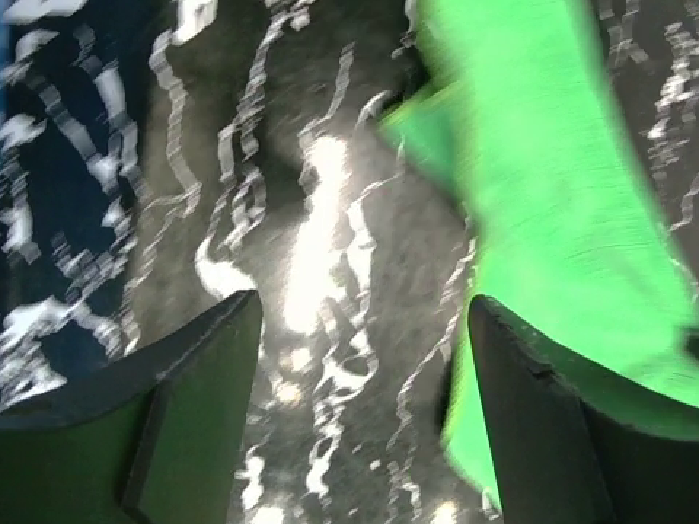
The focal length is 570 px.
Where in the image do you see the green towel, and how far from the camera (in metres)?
(559, 171), 0.273 metres

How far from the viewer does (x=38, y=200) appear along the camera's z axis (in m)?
0.23

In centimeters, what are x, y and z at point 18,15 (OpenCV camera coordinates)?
(-12.4, -9.2, 21.1)

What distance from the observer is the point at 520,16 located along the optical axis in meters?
0.25

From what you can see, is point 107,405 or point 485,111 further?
point 485,111

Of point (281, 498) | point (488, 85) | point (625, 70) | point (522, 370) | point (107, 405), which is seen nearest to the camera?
point (107, 405)

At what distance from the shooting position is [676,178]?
29.8 centimetres

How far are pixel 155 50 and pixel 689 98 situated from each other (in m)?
0.26

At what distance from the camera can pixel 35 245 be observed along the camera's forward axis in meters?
0.24

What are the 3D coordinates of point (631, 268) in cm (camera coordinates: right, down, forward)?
(15.0, 0.4, 29.7)

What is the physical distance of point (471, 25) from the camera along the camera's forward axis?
0.795 ft

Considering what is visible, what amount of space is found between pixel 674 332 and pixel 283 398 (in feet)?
0.71

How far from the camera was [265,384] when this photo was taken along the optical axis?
27.8cm

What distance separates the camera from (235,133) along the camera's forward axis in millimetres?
241

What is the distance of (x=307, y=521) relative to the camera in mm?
307

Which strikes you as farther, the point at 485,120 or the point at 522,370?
the point at 485,120

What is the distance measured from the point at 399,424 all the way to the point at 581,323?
0.11m

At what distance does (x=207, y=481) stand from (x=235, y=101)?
6.70 inches
